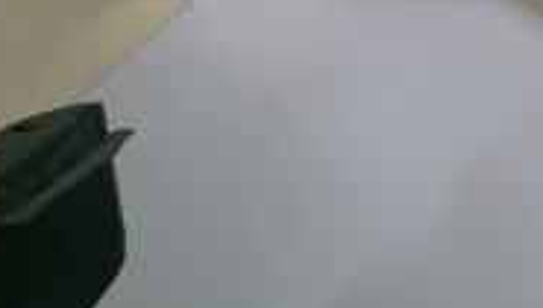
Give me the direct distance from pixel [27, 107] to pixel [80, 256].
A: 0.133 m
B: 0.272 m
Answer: A
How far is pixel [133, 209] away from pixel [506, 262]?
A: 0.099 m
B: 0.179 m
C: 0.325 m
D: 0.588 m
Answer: A
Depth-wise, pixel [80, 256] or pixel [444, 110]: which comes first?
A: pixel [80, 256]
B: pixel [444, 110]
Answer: A
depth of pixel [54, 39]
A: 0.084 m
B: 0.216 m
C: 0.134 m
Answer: B
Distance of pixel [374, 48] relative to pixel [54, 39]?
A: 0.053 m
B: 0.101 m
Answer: B
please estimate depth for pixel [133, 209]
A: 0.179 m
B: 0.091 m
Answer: A
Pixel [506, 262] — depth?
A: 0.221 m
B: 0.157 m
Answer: B
